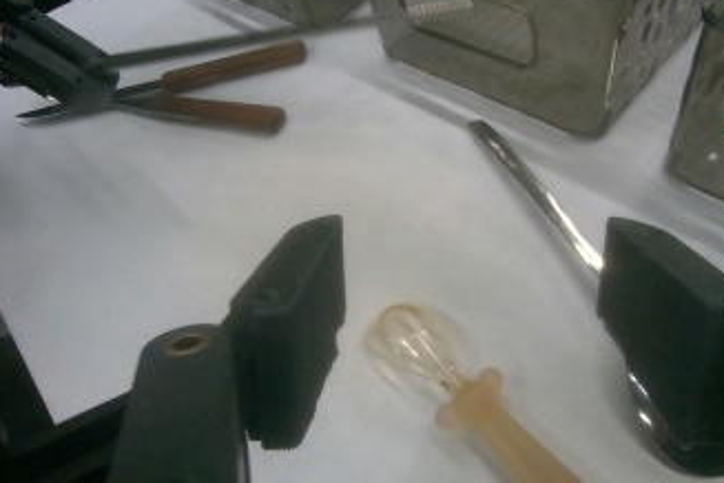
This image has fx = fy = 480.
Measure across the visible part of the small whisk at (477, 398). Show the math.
Physical size ≈ 2.7 cm
Endpoints: (447, 429), (502, 374)
Size in the image = √((502 − 447)² + (429 − 374)²) = 78 px
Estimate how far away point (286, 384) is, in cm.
7.0
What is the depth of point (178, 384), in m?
0.058
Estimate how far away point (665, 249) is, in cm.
8.5
